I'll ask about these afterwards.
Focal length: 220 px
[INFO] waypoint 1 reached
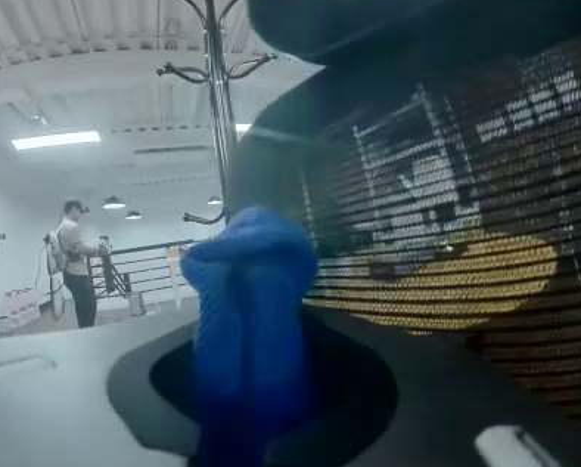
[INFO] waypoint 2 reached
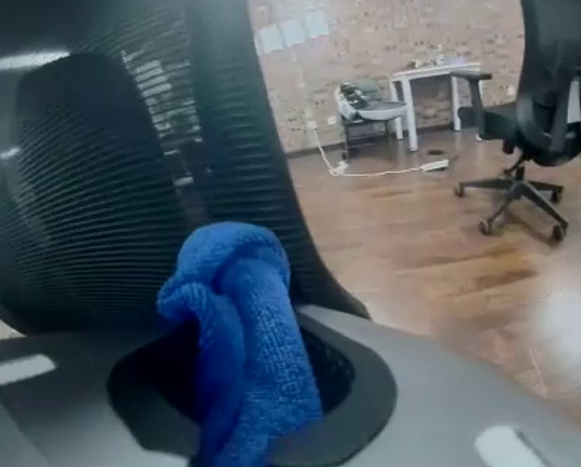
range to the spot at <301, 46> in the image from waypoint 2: 185cm.
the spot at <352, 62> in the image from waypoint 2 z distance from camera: 187cm.
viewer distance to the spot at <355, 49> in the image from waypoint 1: 10cm.
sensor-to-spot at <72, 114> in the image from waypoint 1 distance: 193cm.
